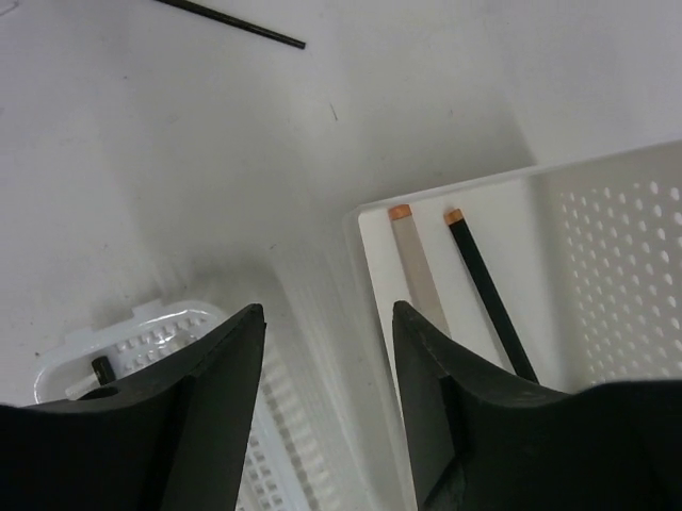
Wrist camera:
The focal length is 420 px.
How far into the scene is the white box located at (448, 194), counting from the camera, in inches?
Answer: 9.3 in.
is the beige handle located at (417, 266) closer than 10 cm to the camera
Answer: No.
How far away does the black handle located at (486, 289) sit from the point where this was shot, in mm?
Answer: 232 mm.
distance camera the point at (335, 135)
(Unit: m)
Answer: 0.233 m.
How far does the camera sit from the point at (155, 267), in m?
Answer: 0.235 m.
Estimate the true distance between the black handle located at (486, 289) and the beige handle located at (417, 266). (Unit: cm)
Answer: 4.0 cm.
